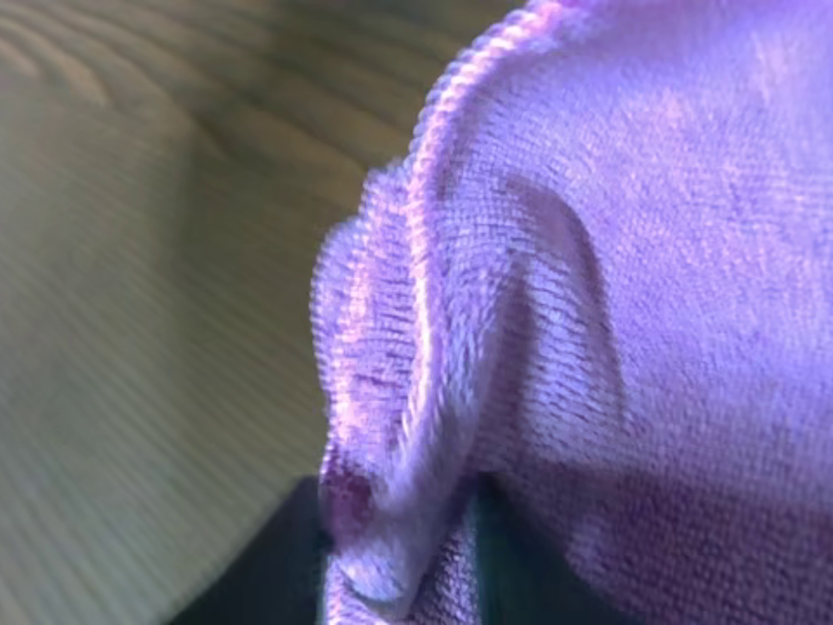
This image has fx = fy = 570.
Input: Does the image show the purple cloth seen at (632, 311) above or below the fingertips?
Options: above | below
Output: above
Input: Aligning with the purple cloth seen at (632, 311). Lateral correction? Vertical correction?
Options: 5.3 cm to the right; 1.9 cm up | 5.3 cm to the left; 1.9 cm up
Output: 5.3 cm to the right; 1.9 cm up
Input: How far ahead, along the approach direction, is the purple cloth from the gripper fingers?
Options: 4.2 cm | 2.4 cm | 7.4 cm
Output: 4.2 cm
